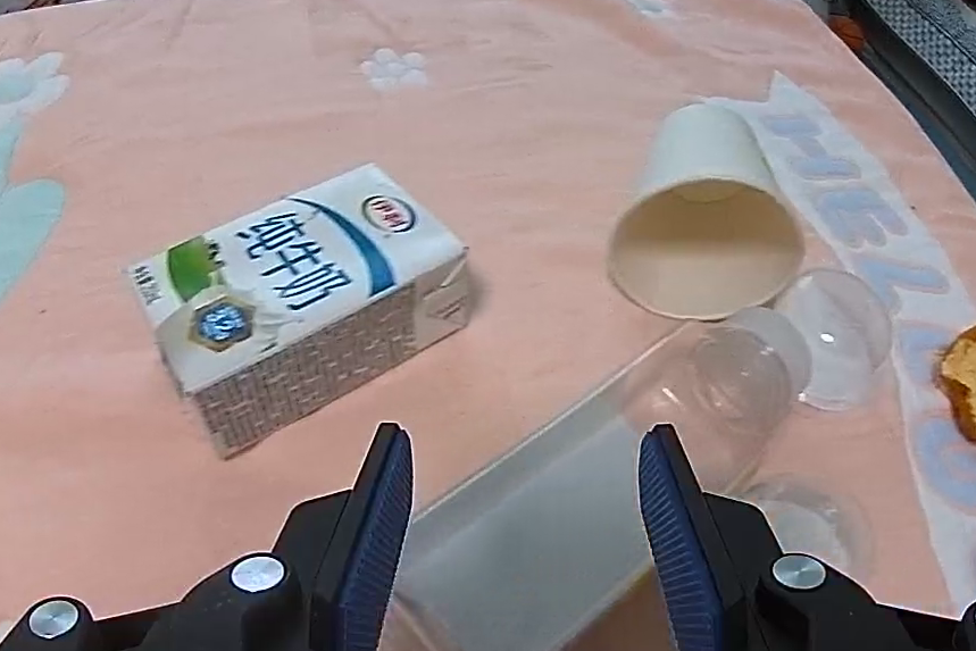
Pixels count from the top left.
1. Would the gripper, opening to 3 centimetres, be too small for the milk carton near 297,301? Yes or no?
yes
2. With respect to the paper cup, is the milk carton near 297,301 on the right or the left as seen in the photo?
left
